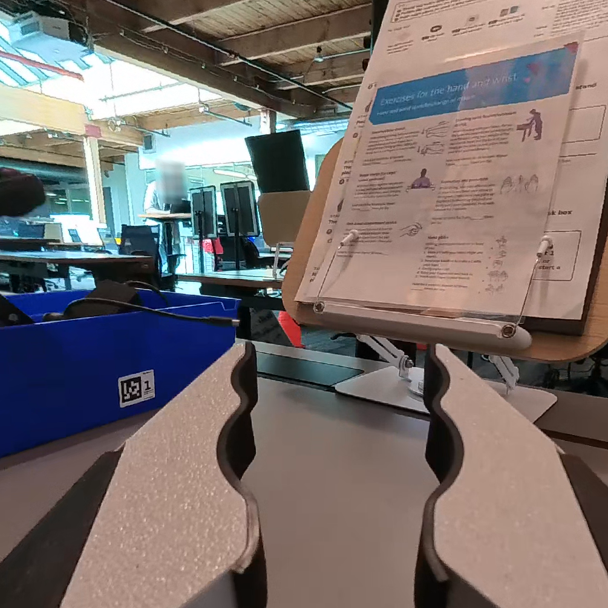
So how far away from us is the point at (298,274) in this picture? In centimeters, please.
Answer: About 56.1 cm from the camera.
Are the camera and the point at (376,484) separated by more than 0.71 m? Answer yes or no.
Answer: No
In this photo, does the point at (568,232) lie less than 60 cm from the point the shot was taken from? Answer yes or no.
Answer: Yes
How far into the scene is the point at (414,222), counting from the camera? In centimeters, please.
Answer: Maybe 50.1 cm.
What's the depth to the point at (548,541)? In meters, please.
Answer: Looks like 0.066 m.
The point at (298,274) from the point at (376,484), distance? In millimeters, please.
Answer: It comes to 283 mm.
